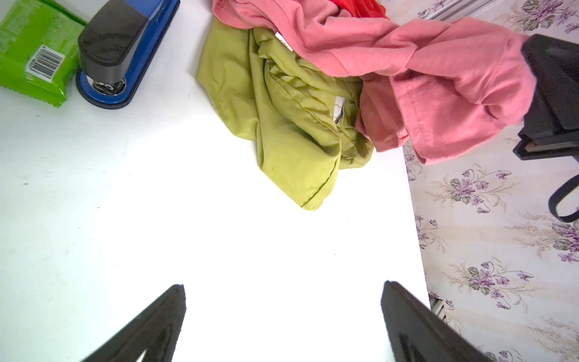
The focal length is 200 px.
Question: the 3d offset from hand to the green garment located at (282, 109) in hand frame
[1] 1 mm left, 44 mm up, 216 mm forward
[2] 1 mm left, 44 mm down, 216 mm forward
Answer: 1

